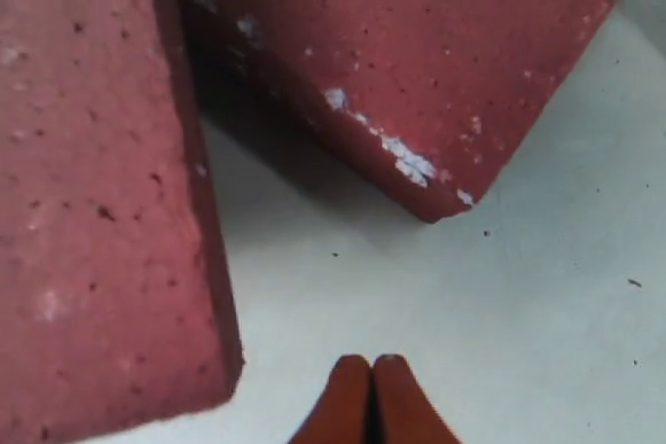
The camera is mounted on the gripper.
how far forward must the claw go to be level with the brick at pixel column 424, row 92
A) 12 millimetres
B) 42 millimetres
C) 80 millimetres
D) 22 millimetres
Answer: B
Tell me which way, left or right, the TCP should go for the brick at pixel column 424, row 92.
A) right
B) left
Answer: A
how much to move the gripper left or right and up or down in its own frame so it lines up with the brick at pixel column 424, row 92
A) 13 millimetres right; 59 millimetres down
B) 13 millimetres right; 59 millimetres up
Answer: B
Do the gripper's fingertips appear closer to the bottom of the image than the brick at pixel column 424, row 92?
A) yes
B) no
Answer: A
